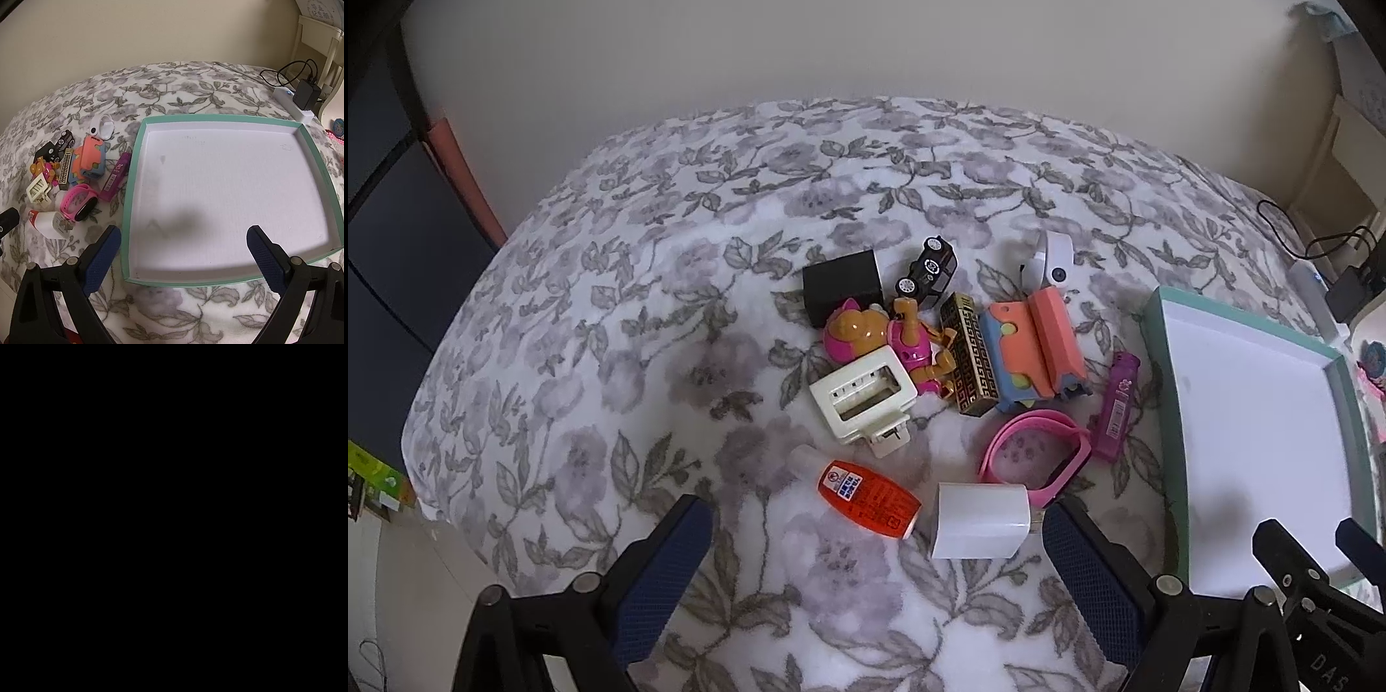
The distance separating the point at (89, 117) and the teal tray located at (130, 201) is roughly 25.8 cm.
The camera sees the teal tray located at (130, 201) at a depth of 18.2 cm.
From the viewpoint of this photo, the point at (72, 86) is 47.7 cm away.
From the lens, the point at (89, 117) is about 32.6 cm away.
As far as I can tell, the point at (297, 214) is 16.6 cm from the camera.
Depth comparison of the point at (178, 126) and the point at (114, 189): the farther is the point at (178, 126).
